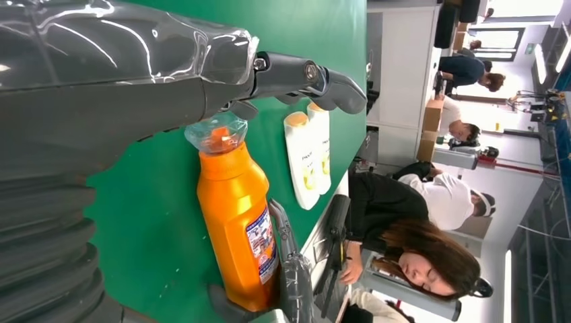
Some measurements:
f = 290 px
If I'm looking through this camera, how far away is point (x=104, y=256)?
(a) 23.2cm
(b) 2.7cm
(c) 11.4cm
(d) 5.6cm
(a) 23.2cm
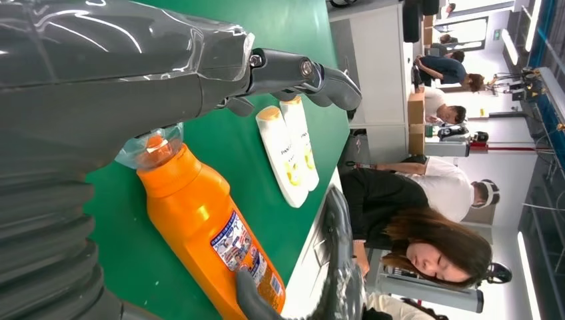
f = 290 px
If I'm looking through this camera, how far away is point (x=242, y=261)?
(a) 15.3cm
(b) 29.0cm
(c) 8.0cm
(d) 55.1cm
(b) 29.0cm
